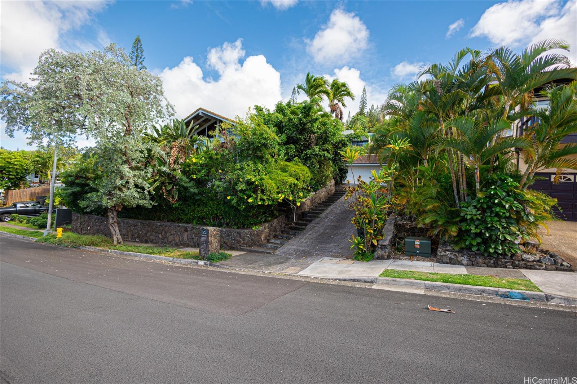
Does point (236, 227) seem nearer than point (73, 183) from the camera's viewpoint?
Yes

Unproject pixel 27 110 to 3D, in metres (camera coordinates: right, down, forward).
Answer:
(-10.23, -3.20, 12.18)

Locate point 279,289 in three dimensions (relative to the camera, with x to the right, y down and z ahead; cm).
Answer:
(-21, 229, 727)

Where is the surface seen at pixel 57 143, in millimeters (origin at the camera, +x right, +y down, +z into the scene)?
(-9082, -1907, 12211)

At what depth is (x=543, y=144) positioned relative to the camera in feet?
26.1

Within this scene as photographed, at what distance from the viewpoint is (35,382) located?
11.5 feet

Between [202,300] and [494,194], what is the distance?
26.2 feet

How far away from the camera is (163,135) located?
16.1 metres

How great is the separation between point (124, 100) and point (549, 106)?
540 inches

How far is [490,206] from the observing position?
28.1 ft

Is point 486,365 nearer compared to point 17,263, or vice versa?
point 486,365

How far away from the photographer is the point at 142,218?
16.2 m

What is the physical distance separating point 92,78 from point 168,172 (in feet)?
15.4

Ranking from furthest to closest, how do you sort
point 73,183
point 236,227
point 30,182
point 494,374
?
point 30,182 > point 73,183 > point 236,227 > point 494,374

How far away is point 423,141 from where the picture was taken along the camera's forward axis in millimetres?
10609

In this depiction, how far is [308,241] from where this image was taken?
13.1 metres

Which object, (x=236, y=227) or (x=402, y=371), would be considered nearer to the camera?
(x=402, y=371)

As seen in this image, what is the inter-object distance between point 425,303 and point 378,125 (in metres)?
9.57

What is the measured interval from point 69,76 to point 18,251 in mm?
7607

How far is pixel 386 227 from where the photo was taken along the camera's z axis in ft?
37.1

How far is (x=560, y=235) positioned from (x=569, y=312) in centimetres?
734

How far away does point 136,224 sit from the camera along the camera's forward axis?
15.9m

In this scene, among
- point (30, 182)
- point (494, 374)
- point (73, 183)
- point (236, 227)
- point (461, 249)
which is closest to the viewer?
point (494, 374)
